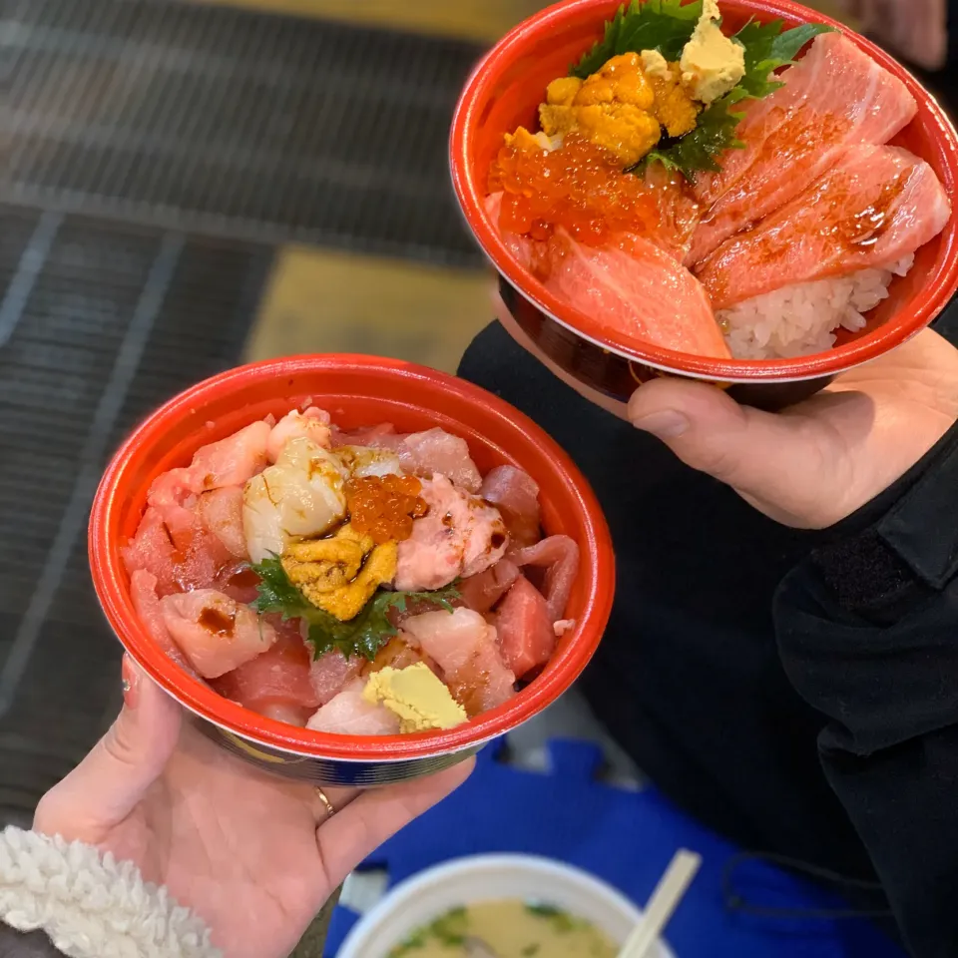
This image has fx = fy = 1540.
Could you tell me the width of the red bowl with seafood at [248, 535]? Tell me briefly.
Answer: roughly 146 millimeters
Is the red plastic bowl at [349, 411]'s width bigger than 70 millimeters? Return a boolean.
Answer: True
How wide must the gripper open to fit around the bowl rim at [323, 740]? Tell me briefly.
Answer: Roughly 141 millimeters.
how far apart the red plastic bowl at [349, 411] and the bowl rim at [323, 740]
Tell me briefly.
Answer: Just about 115 millimeters.
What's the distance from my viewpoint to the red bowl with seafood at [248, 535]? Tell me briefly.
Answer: Looks like 425 millimeters.
